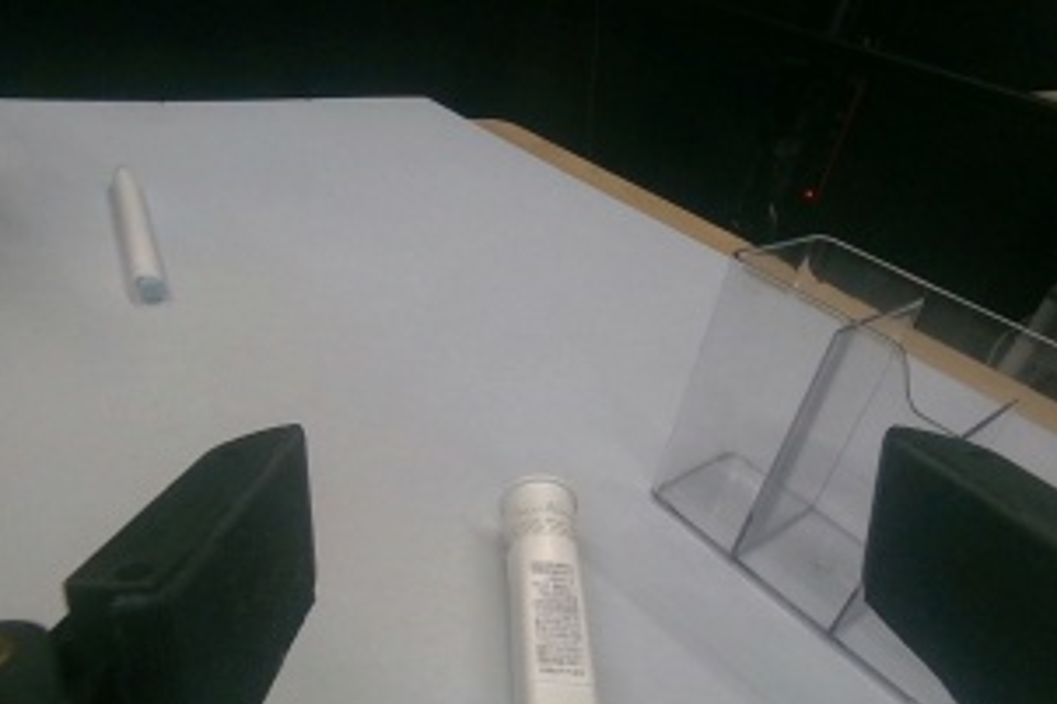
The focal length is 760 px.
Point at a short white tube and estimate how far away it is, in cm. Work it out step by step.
Location: (547, 618)
Opposite edges: (513, 624), (586, 616)
Size in the image = √((586 − 513)² + (624 − 616)²) = 73 px
True size ≈ 2.1 cm
Distance from the camera = focal length × true size / size in the image = 760 × 2.1 / 73 = 21.9 cm
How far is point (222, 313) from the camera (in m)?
0.349
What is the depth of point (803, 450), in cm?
23.9
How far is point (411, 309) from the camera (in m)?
0.387
